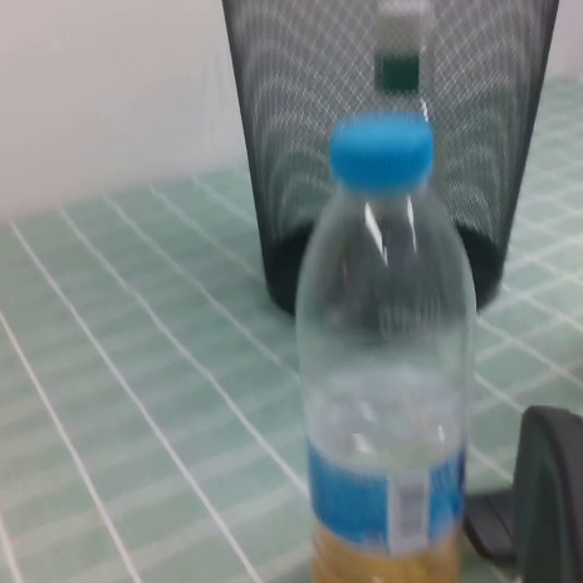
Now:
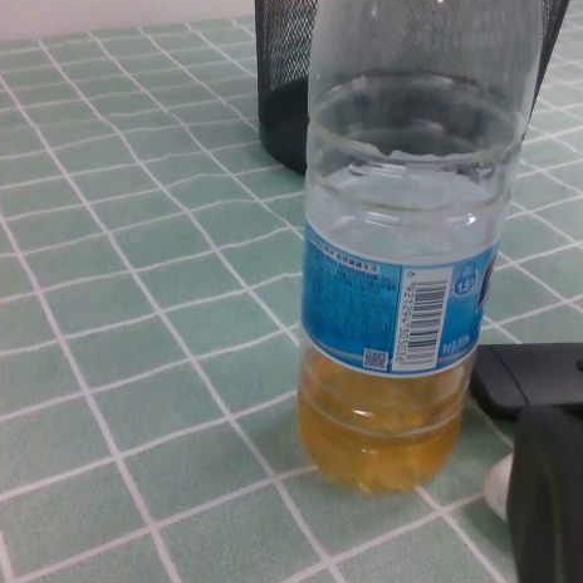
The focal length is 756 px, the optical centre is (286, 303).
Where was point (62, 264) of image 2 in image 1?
[103, 443]
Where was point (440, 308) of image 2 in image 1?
[422, 502]
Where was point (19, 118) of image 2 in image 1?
[53, 295]
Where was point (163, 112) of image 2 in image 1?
[180, 273]
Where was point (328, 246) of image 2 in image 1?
[322, 458]
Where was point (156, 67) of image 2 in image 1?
[169, 225]
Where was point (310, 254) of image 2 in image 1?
[310, 460]
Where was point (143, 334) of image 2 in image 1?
[179, 508]
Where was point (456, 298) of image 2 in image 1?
[434, 490]
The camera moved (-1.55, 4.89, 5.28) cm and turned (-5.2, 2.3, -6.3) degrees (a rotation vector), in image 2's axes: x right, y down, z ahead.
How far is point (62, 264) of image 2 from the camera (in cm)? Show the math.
Same point in image 1: (103, 443)
Lens distortion: small
With the camera's turn undone = (103, 443) rotated by (5.2, -2.3, 6.3) degrees = (62, 352)
Parallax in y = 352 - 264 = 88 px
Pixels from centre = 352 - 303 = 49 px
Depth = (focal length · move down - pixels from centre · move ahead) / parallax = (756 · 4.89 - 49 · 5.28) / 88 = (3696.84 - 258.72) / 88 = 3438.12 / 88 = 39.1 cm
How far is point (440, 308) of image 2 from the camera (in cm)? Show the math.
Same point in image 1: (422, 502)
Lens distortion: small
With the camera's turn undone = (422, 502) rotated by (5.2, -2.3, 6.3) degrees = (370, 441)
Parallax in y = 441 - 308 = 133 px
Pixels from centre = 441 - 303 = 138 px
Depth = (focal length · move down - pixels from centre · move ahead) / parallax = (756 · 4.89 - 138 · 5.28) / 133 = (3696.84 - 728.64) / 133 = 2968.2 / 133 = 22.3 cm
